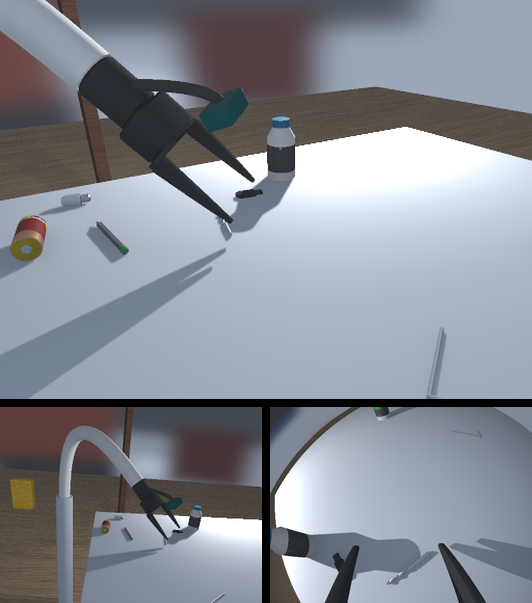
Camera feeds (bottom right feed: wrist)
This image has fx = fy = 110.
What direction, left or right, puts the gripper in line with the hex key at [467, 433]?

right

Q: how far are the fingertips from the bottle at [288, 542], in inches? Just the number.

6.8

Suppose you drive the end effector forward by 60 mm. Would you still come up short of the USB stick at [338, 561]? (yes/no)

no

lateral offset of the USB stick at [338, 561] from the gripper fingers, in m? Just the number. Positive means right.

-0.089

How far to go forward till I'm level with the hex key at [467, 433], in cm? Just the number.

15.4

